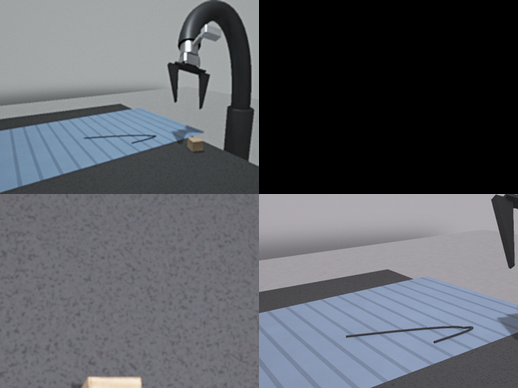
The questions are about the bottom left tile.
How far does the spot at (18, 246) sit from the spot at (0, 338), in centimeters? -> 5.7 cm
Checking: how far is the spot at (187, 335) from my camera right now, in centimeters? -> 30.5 cm
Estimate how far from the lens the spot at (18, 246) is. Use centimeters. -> 30.2 cm
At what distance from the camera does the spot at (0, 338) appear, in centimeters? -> 27.2 cm
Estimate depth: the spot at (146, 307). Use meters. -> 0.307 m
